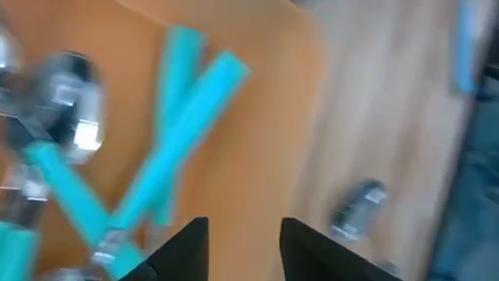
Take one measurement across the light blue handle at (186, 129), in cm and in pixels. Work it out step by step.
Physical size ≈ 11.5 cm
Opposite edges: (119, 229), (236, 57)
Apparent size = sqrt((236 - 119)^2 + (229 - 57)^2) = 208 px
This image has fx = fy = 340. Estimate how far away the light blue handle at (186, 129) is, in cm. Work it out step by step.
Distance = focal length * physical size / apparent size = 340 * 11.5 / 208 = 18.8 cm
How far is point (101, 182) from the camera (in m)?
0.18
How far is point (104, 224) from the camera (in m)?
0.17
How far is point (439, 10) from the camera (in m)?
0.31
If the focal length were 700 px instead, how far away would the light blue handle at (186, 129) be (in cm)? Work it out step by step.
Distance = focal length * physical size / apparent size = 700 * 11.5 / 208 = 38.7 cm
